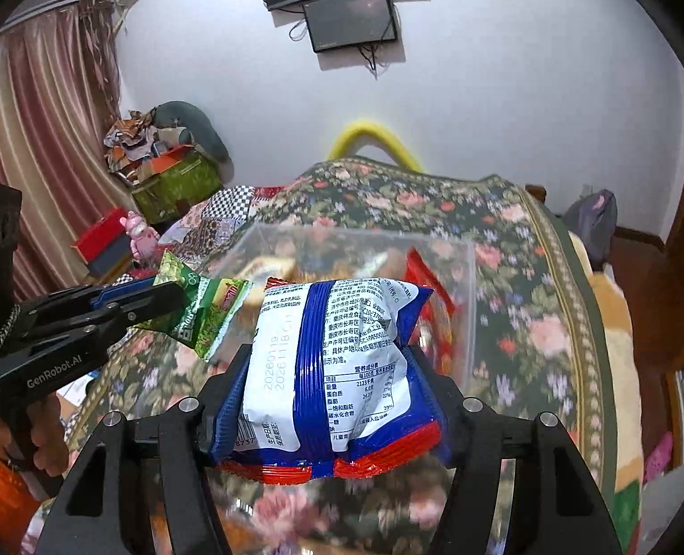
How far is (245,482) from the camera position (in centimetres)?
17.4

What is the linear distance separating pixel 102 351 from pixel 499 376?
0.294 metres

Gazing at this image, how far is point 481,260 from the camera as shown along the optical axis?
14.10 inches

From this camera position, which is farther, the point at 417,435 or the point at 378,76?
the point at 378,76

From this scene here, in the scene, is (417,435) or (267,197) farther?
(267,197)

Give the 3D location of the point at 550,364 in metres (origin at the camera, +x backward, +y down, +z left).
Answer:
(-0.210, 0.085, -0.210)

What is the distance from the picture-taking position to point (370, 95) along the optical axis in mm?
1124

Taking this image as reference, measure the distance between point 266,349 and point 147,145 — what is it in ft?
6.029

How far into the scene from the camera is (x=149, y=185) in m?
1.242

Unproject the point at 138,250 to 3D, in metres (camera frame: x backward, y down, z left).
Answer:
(-0.869, -0.112, 0.790)

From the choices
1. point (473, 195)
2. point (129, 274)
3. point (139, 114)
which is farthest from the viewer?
point (139, 114)

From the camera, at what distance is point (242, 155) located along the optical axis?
4.975 feet

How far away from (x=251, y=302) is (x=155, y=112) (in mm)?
1823

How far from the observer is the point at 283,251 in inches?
13.46

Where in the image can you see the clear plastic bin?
[463,300]

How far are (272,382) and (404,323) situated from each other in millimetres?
55

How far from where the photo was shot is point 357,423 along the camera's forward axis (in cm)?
7.8

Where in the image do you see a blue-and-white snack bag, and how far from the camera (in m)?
(331, 358), 0.084 m

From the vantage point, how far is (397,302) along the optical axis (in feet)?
0.354
